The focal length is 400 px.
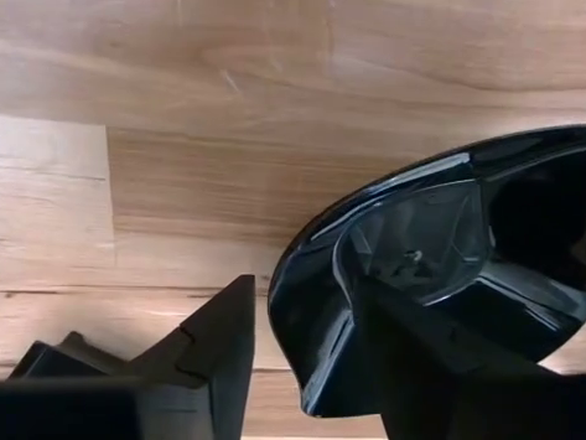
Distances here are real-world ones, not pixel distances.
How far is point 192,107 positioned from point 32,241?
0.06 metres

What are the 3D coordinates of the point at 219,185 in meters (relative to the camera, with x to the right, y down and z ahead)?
(-0.020, -0.009, 0.108)

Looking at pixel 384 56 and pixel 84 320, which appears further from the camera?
pixel 84 320

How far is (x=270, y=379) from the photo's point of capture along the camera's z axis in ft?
0.49

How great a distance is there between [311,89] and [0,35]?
0.232 ft

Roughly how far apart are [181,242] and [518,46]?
0.10m

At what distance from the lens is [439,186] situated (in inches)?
4.12

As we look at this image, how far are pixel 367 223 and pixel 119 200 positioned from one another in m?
0.07

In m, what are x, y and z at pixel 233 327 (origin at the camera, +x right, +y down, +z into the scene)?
(-0.011, 0.020, 0.073)

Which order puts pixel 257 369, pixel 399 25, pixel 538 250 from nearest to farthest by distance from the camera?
pixel 399 25 → pixel 538 250 → pixel 257 369

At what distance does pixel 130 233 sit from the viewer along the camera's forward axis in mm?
113

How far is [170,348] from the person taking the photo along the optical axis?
65mm

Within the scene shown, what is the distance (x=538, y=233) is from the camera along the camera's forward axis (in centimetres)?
11.2

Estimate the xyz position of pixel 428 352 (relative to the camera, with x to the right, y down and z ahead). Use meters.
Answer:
(0.022, 0.022, 0.067)

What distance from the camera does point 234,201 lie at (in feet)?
0.36

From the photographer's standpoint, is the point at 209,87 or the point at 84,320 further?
the point at 84,320

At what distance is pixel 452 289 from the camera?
118 mm

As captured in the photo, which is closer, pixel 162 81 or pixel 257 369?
pixel 162 81

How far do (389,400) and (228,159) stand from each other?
0.223ft

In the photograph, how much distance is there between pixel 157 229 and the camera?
0.371 feet

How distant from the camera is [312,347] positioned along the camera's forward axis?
124mm

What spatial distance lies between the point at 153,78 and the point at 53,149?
0.03m

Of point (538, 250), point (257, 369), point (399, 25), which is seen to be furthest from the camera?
point (257, 369)
